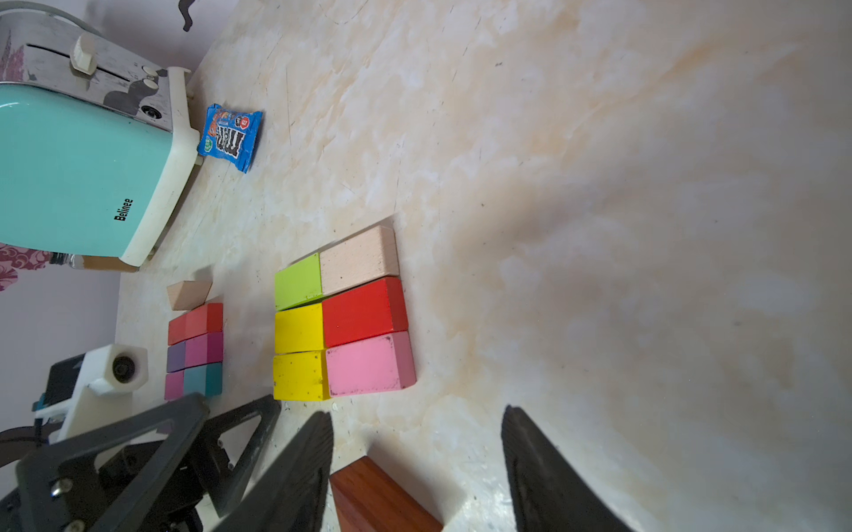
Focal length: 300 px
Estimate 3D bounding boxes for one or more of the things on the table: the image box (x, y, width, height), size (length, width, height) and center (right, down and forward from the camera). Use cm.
1. pink block: [326, 331, 90, 65], [6.2, 2.9, 1.5], [-3.3, 5.7, 18.7] cm

